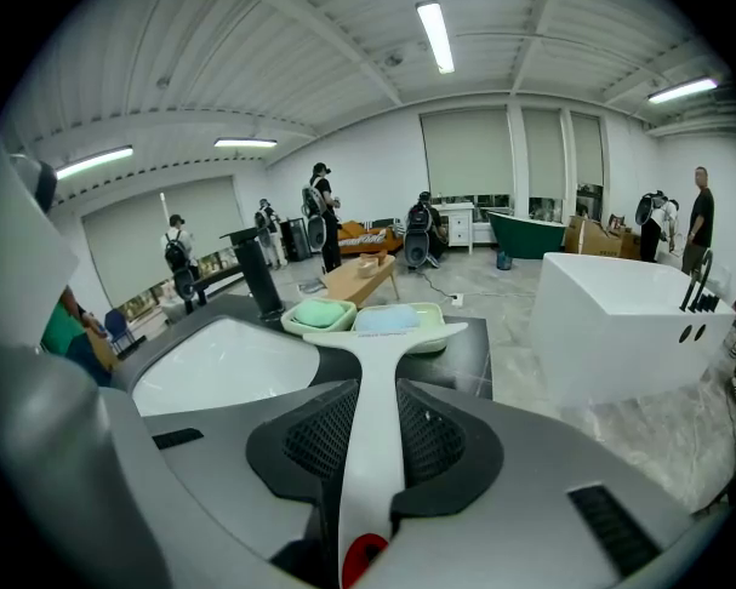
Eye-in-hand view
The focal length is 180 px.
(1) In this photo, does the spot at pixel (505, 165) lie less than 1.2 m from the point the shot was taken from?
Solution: Nope
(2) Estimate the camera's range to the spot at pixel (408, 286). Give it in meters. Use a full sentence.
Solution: The spot at pixel (408, 286) has a depth from the camera of 2.07 m.
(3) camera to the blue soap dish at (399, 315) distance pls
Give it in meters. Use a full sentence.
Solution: The depth at the blue soap dish at (399, 315) is 0.23 m.
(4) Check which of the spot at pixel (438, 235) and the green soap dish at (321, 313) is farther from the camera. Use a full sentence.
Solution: Of the spot at pixel (438, 235) and the green soap dish at (321, 313), the one with the larger depth is the spot at pixel (438, 235).
